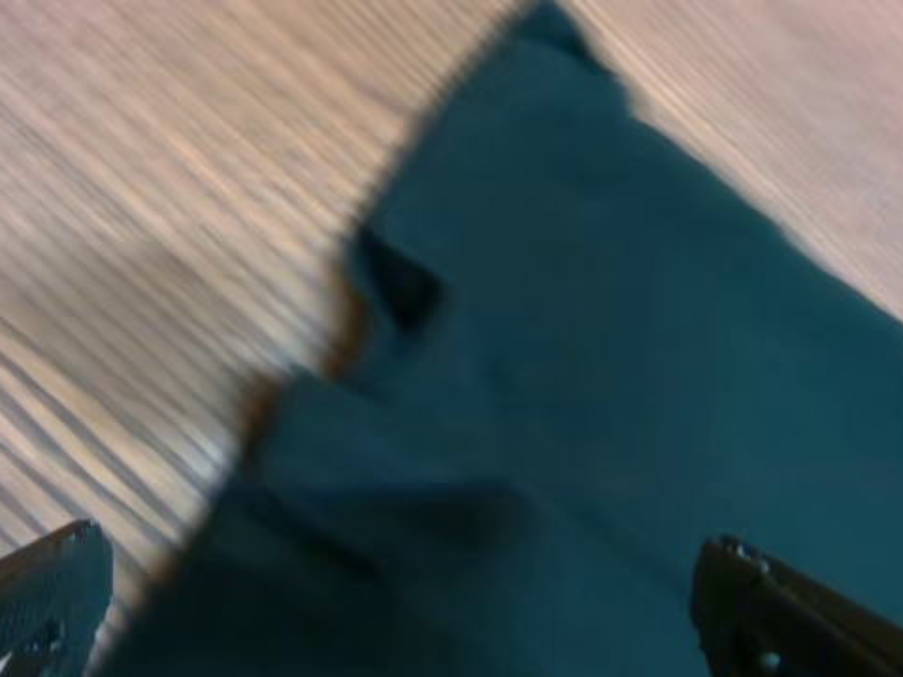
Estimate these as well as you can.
The cloth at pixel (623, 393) sits 190 mm from the camera.
Relative to my fingers, the cloth is on my right.
